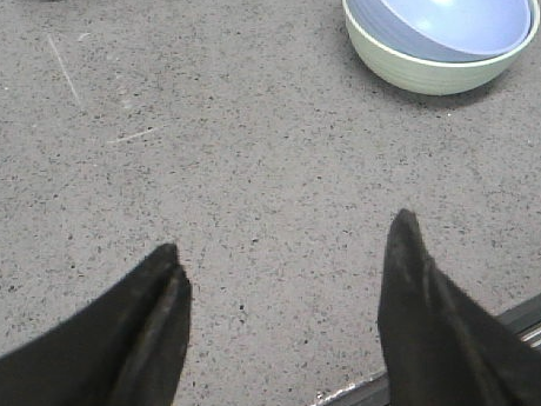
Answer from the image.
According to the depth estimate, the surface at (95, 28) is 449 mm from the camera.
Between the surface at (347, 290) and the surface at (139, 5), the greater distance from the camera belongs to the surface at (139, 5).
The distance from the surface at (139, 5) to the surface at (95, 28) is 42 mm.
